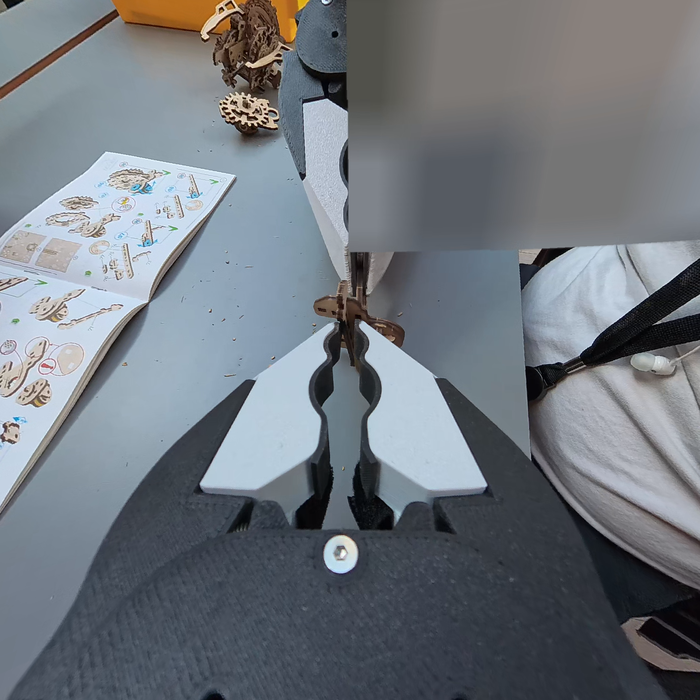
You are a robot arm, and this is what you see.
From the look of it, the desk at 246,303 is 21.9 cm from the camera.
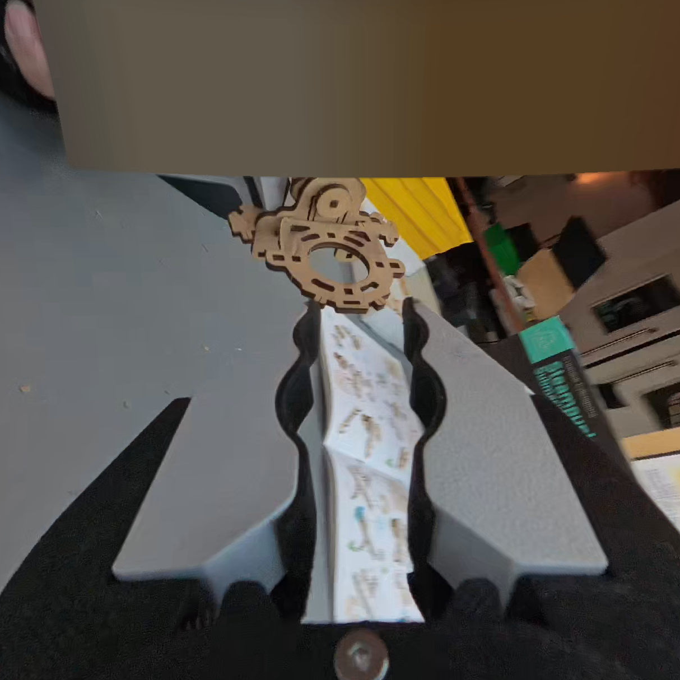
From the look of it, the teal-and-black box at 558,377 is 41.6 cm from the camera.
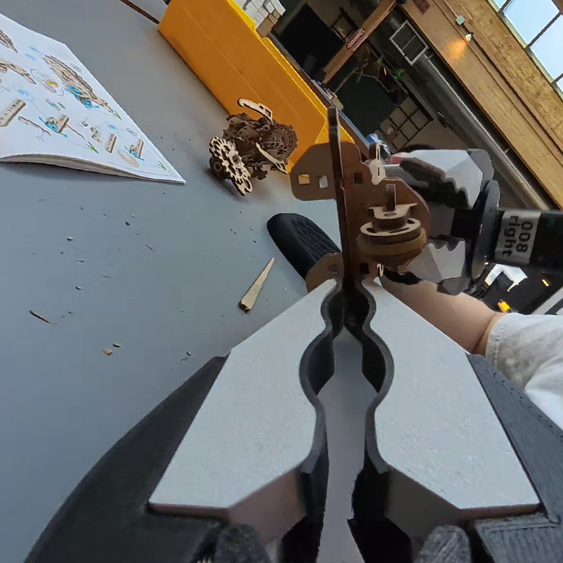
From the look of it, the round stacked spool at 390,238 is 12.3 cm from the camera.
